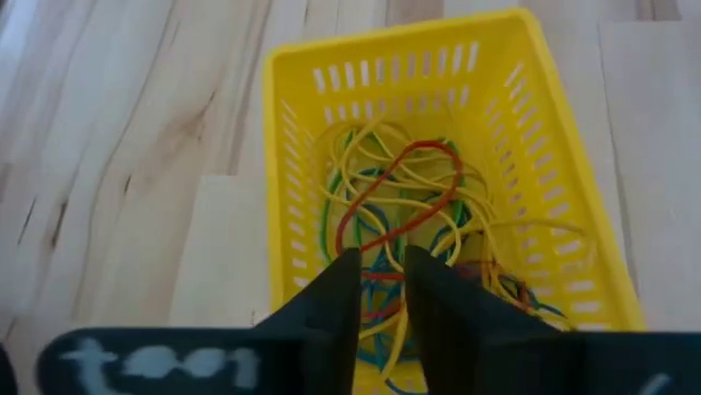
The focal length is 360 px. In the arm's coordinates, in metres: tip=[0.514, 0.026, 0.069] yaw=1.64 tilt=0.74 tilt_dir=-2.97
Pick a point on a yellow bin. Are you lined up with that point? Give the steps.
Yellow bin: pixel (471, 61)
Spot straight below the gripper: (388, 289)
Gap right in the image ≈ 0.043 m
Gap up in the image ≈ 0.096 m
Image right, in the arm's axes = (cos(yaw), sin(yaw)) = (cos(1.64), sin(1.64)) = (-0.069, 0.998)
Image up, in the arm's axes = (-sin(yaw), cos(yaw)) = (-0.998, -0.069)
Move = gap right * image right + gap up * image up = 0.043 * (-0.069, 0.998) + 0.096 * (-0.998, -0.069) = (-0.099, 0.036) m
Goal = tip + move = (0.514, 0.026) + (-0.099, 0.036) = (0.415, 0.062) m
Distance to move = sqrt((-0.099)^2 + 0.036^2) = 0.105 m
Lined up (within 0.02 m)? 0.105 >= 0.02, so no
